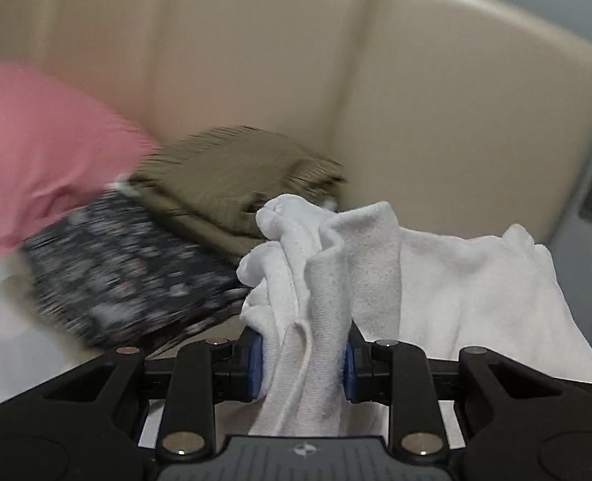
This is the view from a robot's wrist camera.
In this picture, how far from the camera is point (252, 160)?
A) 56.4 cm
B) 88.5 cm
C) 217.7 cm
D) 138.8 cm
A)
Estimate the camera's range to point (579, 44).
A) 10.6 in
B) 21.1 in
B)
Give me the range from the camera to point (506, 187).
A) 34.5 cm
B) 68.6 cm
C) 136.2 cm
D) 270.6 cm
B)
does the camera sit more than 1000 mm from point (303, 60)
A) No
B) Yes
A)
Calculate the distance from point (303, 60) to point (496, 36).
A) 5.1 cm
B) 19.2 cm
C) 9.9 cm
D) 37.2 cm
D)
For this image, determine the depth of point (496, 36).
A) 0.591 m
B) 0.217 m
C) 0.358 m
A)
